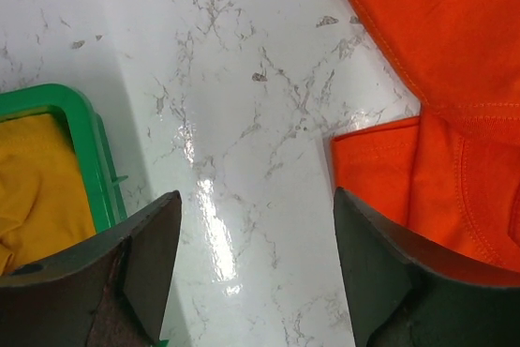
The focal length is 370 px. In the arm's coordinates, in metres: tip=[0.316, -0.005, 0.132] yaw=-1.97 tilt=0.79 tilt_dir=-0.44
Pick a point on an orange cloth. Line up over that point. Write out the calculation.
Orange cloth: pixel (455, 2)
Spot straight below the gripper: (251, 163)
Error right in the picture ≈ 0.139 m
Error up in the picture ≈ 0.111 m
Picture right, in the arm's axes = (cos(yaw), sin(yaw)) = (cos(-1.97), sin(-1.97)) = (-0.389, -0.921)
Picture up, in the arm's axes = (-sin(yaw), cos(yaw)) = (0.921, -0.389)
Move = error right * picture right + error up * picture up = 0.139 * (-0.389, -0.921) + 0.111 * (0.921, -0.389) = (0.048, -0.171) m
Target = tip + move = (0.316, -0.005) + (0.048, -0.171) = (0.364, -0.176) m
Distance to move = sqrt(0.048^2 + (-0.171)^2) = 0.178 m
Lined up already (within 0.02 m)? 0.178 >= 0.02, so no
